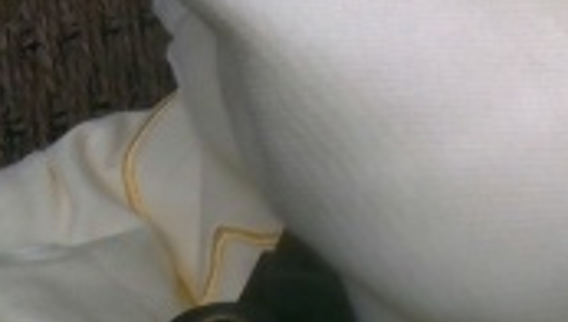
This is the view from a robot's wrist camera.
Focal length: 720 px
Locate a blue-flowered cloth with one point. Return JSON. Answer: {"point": null}
depth of the point at column 270, row 57
In centimeters, please. Return JSON. Answer: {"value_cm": 7.0}
From this vantage point, how far off is the point at column 553, row 287? In centimeters, please. Return JSON. Answer: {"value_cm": 6.6}
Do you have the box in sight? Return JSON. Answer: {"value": false}
